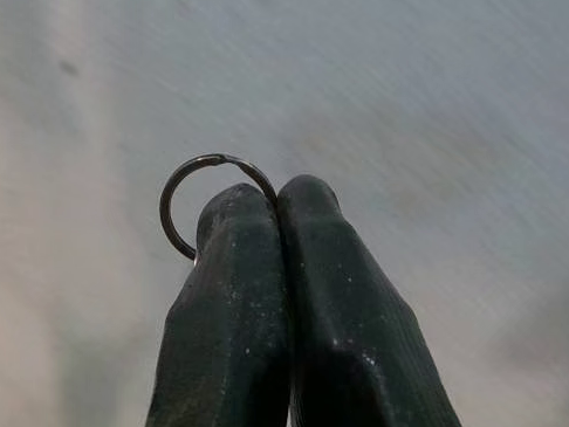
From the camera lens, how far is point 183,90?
0.19 meters

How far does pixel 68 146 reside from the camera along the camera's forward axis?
25.5 cm

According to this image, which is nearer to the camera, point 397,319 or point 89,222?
point 397,319

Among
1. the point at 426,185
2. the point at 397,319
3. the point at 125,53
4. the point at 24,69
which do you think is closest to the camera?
the point at 397,319

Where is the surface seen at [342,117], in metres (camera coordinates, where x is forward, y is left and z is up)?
(0.153, -0.018, 0.031)

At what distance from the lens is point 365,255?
0.07m

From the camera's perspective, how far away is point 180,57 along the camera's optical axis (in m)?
0.18

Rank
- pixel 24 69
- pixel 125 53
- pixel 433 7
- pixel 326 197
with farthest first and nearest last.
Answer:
pixel 24 69, pixel 125 53, pixel 433 7, pixel 326 197

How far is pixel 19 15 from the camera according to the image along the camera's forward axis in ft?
0.77

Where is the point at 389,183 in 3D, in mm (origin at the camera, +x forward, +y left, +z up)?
(154, -33, 10)

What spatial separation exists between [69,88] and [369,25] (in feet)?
0.55

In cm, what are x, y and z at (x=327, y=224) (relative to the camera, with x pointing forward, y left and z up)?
(7.6, -0.7, -0.2)

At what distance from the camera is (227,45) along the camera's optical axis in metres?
0.17

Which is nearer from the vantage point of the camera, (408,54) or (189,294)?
(189,294)

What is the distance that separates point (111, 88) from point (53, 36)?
1.90 inches

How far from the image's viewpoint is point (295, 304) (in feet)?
0.22

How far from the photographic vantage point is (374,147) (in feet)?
0.50

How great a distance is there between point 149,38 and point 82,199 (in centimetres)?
12.1

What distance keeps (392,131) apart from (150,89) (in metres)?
0.11

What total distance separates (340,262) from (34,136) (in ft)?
0.88

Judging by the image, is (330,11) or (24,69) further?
(24,69)

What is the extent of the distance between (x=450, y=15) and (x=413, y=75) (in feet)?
0.06

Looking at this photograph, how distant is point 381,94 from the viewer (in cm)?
14.2
